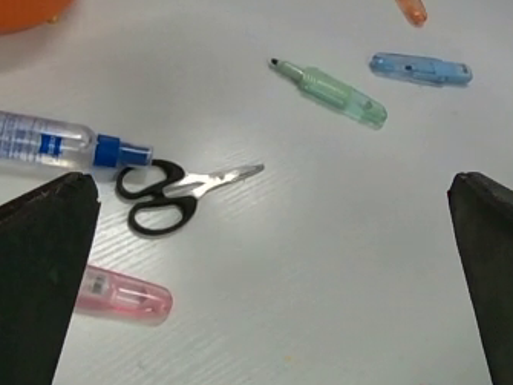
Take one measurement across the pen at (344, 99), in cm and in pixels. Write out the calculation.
Physical size ≈ 11.6 cm
Edge pixels: (272, 61), (384, 120)
Size in the image = √((384 − 272)² + (120 − 61)²) = 127 px
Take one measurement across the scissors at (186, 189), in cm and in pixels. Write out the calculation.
Physical size ≈ 10.6 cm
Edge pixels: (133, 204), (262, 169)
Size in the image = √((262 − 133)² + (204 − 169)²) = 134 px
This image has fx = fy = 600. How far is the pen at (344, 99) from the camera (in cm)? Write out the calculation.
Depth = focal length × physical size ÷ size in the image = 600 × 11.6 ÷ 127 = 54.8 cm
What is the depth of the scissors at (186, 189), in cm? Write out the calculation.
Depth = focal length × physical size ÷ size in the image = 600 × 10.6 ÷ 134 = 47.5 cm
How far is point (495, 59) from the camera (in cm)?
67.3
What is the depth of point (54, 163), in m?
0.410
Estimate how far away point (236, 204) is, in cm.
45.6
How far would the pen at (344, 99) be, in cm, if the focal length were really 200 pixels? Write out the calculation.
Depth = focal length × physical size ÷ size in the image = 200 × 11.6 ÷ 127 = 18.3 cm
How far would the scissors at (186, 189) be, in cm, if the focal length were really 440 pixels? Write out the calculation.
Depth = focal length × physical size ÷ size in the image = 440 × 10.6 ÷ 134 = 34.8 cm
